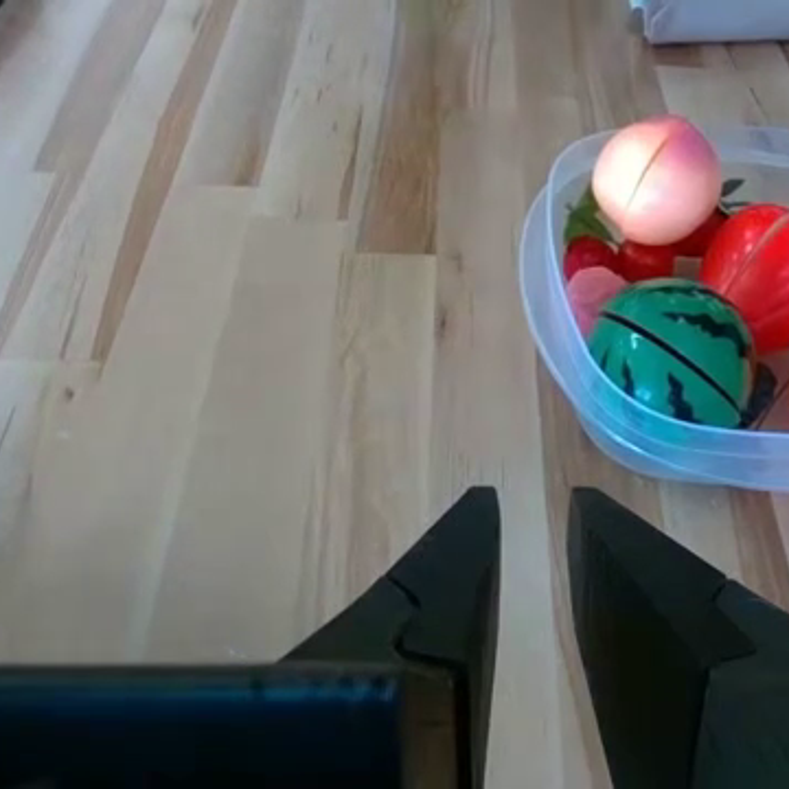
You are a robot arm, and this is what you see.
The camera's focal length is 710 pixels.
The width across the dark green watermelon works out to 56 millimetres.
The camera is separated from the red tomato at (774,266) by 254 millimetres.
